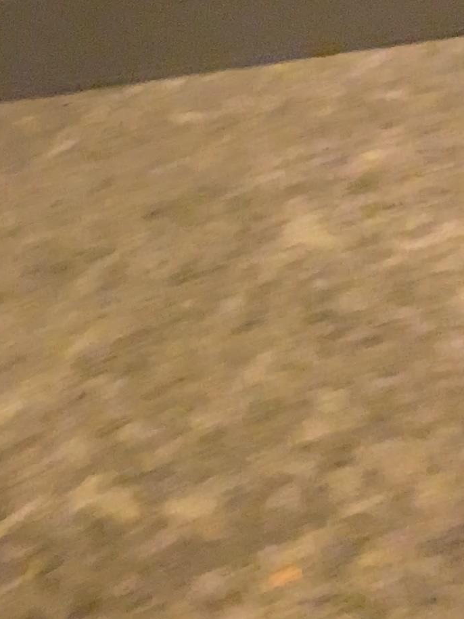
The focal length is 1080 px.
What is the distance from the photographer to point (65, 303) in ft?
5.99

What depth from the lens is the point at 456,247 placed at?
6.00 ft

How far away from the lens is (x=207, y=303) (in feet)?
5.82

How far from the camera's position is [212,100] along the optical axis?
98.0 inches

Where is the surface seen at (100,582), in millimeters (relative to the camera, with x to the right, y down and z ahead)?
(-159, 332, 1301)

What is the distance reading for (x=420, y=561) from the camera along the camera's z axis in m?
1.28

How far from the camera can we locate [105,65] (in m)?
2.61

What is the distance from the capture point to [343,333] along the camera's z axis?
1666mm

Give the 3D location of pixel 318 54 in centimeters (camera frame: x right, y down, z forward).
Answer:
(21, -62, 262)

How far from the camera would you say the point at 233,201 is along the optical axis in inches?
80.8

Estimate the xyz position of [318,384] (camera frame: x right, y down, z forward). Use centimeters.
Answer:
(13, 11, 157)

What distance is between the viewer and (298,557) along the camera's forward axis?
4.27ft
